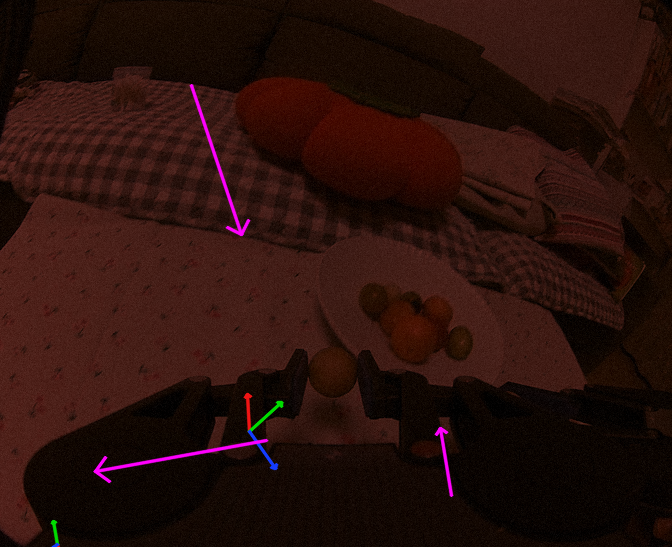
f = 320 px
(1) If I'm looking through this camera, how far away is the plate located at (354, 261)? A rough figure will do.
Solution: 0.34 metres
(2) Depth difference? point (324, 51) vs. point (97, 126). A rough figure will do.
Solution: 0.39 metres
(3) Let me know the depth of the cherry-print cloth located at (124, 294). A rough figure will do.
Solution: 0.24 metres
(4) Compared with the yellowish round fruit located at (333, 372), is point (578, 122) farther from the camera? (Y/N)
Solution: Y
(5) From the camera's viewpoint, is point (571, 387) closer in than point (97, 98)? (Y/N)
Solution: Y
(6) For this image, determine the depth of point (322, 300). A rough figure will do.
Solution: 0.26 metres
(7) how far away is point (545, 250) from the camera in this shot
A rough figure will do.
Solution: 0.58 metres
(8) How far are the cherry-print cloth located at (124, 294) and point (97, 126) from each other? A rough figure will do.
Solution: 0.27 metres
